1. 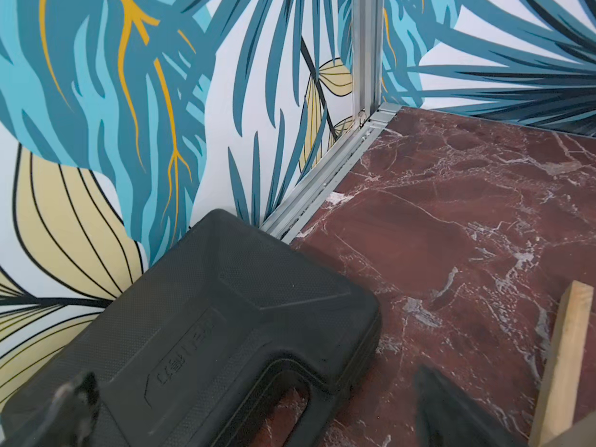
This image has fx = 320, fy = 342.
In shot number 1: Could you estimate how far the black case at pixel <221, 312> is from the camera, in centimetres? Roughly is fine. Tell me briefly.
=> 25 cm.
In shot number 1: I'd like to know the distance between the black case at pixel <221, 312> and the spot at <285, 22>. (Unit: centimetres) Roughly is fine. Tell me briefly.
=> About 30 cm.
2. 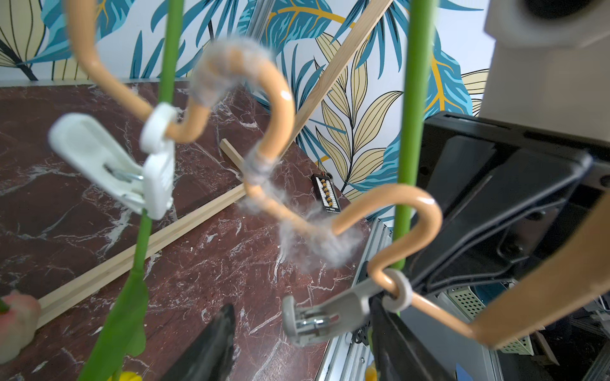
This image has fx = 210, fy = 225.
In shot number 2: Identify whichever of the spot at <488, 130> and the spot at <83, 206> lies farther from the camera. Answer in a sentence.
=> The spot at <83, 206> sits farther back.
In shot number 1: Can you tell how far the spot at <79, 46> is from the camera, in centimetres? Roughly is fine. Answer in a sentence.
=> It's roughly 20 cm from the lens.
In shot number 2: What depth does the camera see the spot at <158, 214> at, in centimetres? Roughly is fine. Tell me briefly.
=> Estimated at 9 cm.
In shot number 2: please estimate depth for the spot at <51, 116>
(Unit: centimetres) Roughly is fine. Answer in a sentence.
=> I'd say 37 cm.
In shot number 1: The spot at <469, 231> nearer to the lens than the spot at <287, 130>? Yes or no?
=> Yes.
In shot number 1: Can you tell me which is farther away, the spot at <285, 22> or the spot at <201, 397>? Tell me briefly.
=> The spot at <285, 22>, I'd say.
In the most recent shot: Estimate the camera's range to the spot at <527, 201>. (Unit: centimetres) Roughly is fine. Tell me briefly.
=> About 8 cm from the camera.
